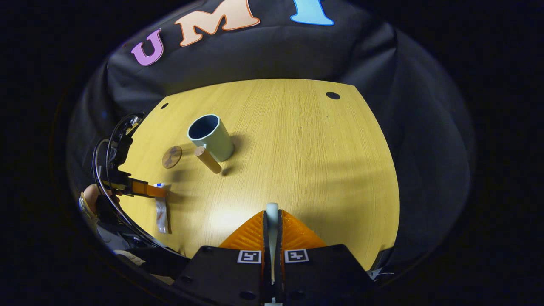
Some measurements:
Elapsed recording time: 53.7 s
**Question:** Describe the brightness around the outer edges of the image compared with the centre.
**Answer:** Much darker at the edges

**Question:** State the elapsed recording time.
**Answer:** 53.7 seconds

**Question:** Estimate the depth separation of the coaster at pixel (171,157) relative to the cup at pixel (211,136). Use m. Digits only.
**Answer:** 0.093

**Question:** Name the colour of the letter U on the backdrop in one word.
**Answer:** Purple

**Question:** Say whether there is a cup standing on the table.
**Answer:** Yes, there is a cup standing on the table.

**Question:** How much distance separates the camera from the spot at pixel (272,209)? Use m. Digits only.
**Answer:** 0.135

